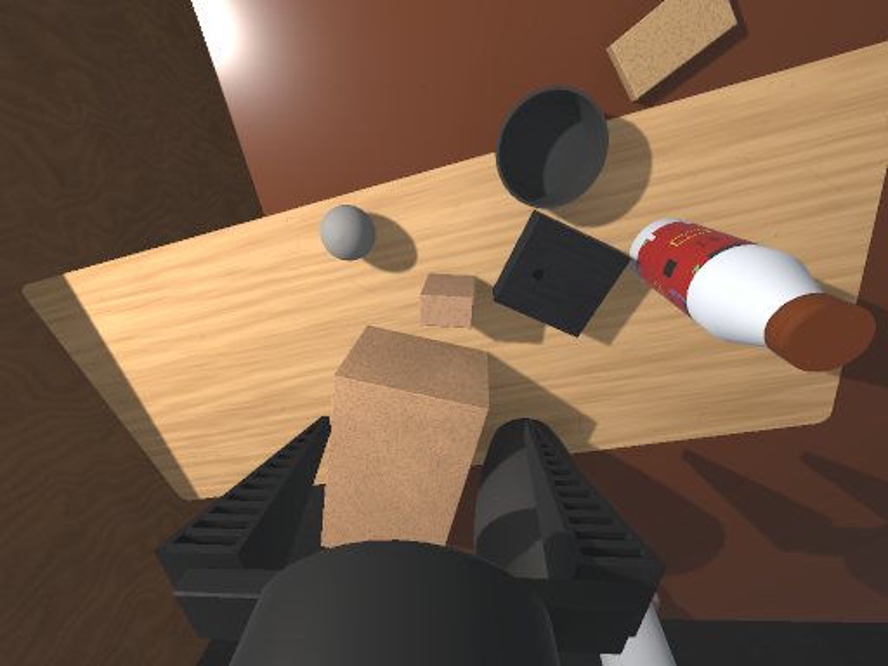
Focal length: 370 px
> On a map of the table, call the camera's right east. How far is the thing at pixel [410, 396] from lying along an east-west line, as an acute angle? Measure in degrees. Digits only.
79
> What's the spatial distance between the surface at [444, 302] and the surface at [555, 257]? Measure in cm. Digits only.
8
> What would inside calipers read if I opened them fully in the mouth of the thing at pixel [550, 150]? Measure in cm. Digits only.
6
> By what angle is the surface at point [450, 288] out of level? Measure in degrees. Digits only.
89
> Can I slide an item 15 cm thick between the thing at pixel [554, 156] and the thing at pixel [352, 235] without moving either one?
No.
